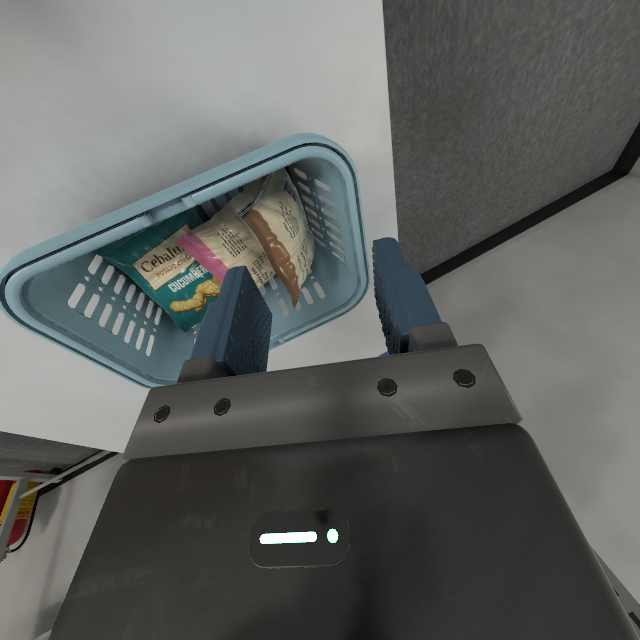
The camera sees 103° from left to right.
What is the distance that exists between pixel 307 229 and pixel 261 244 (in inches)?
3.22

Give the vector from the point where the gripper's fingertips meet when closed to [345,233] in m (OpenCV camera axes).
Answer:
(0.027, -0.065, 0.118)

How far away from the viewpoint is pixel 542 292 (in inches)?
55.15

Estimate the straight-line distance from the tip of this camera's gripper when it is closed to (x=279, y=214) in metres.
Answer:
0.123

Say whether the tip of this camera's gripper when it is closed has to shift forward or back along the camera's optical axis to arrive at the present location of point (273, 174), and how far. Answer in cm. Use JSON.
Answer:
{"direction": "forward", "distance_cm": 11.7}

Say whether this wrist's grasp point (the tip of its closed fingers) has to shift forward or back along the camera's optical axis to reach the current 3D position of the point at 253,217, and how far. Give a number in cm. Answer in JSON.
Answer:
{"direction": "forward", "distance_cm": 7.3}

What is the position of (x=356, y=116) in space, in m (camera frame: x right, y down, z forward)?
(0.040, -0.221, 0.276)

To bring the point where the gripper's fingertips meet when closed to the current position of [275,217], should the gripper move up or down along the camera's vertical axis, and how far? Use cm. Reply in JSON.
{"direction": "up", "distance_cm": 6.9}

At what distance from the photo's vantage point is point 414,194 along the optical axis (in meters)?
1.266

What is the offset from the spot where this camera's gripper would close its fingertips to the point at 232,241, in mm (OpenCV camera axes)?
(-91, -64, 139)

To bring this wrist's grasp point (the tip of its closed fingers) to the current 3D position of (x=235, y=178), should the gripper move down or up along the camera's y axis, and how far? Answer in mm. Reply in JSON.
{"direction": "up", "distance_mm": 75}

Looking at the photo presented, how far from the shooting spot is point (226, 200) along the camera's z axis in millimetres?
283

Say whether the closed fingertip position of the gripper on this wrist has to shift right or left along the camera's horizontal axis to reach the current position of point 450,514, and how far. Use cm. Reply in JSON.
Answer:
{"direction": "right", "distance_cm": 2.5}

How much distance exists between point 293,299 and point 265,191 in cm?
10.5

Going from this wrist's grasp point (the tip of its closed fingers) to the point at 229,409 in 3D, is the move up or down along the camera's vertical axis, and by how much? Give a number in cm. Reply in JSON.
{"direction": "down", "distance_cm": 4.3}

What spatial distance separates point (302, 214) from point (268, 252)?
0.261ft

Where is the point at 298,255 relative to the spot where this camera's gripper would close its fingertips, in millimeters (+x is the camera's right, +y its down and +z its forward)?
(-19, -45, 123)

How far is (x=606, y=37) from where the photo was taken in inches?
42.32

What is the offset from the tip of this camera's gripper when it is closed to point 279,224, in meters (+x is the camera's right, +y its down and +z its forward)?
(-0.034, -0.065, 0.095)

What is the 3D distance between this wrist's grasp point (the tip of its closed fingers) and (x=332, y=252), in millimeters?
192
